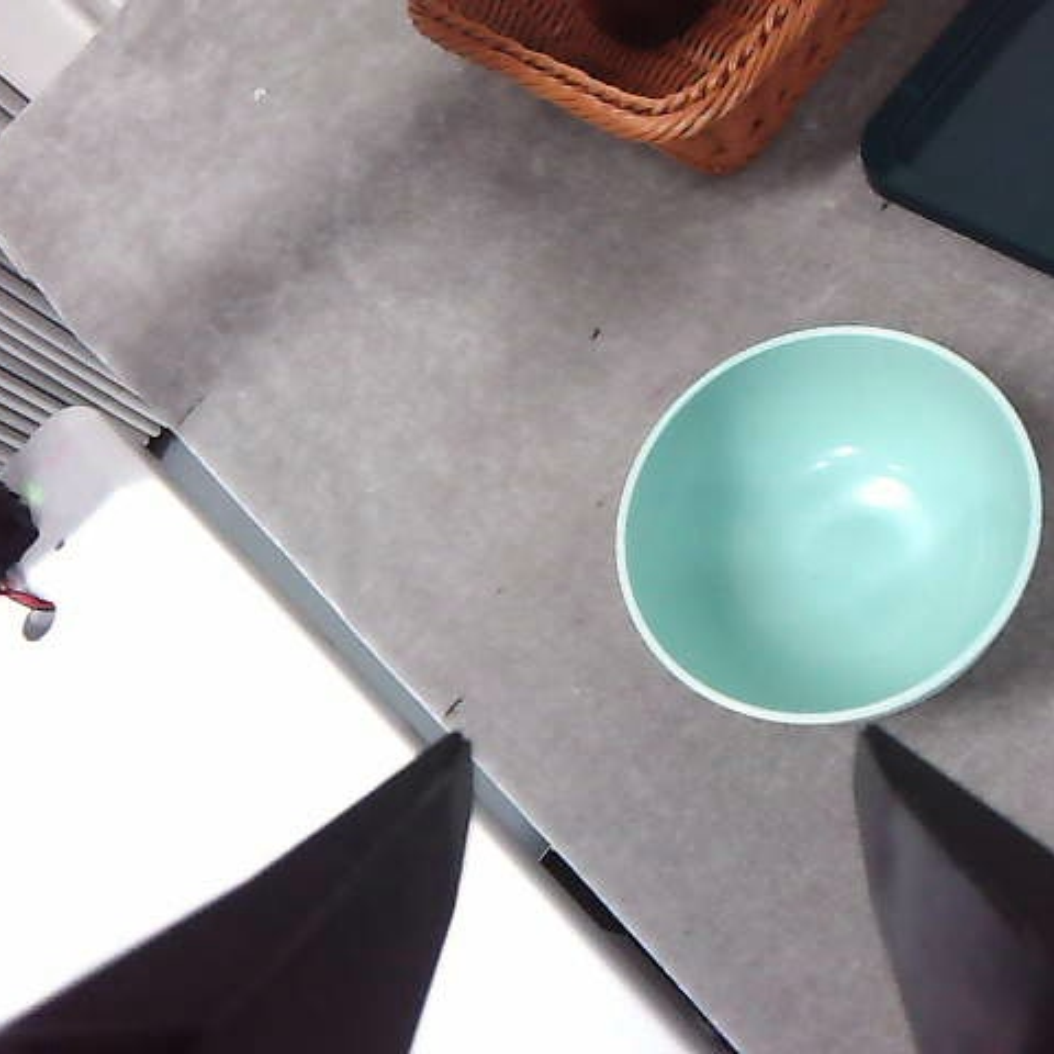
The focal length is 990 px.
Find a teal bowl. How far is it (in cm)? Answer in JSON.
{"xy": [831, 521], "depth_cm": 32.6}
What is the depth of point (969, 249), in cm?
35.6
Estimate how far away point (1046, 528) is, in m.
0.310
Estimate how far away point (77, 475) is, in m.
0.488
